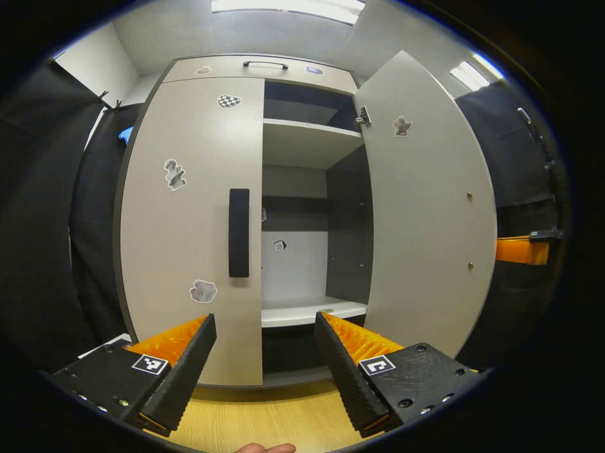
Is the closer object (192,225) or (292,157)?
(192,225)

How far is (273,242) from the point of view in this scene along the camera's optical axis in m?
0.629

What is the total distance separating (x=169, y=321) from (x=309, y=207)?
0.540 meters

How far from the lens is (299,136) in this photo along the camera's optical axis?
1.309ft

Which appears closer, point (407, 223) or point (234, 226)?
point (234, 226)

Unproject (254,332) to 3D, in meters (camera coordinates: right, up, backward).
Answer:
(-0.074, -0.205, -0.290)

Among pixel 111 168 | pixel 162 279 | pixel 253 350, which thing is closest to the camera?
pixel 162 279

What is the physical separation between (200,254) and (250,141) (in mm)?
227

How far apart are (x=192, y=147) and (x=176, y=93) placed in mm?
176

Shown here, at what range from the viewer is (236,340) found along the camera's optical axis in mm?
279

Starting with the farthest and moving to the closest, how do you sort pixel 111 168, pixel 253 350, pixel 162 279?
pixel 111 168 > pixel 253 350 > pixel 162 279

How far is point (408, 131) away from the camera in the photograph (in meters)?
0.273

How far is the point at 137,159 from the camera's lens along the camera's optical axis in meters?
0.238

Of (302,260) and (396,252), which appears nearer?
(396,252)

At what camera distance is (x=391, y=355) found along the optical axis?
73 mm

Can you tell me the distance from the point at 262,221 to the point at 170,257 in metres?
0.375

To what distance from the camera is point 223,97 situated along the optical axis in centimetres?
29.6

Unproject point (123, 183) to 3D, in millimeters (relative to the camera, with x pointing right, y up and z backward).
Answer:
(-289, 85, -225)

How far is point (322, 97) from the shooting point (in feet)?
1.374

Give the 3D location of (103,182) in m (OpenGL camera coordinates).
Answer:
(-0.798, 0.216, -0.495)

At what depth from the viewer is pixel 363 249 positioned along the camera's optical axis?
466mm

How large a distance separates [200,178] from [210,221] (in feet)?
0.259

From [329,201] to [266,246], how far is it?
0.263 metres
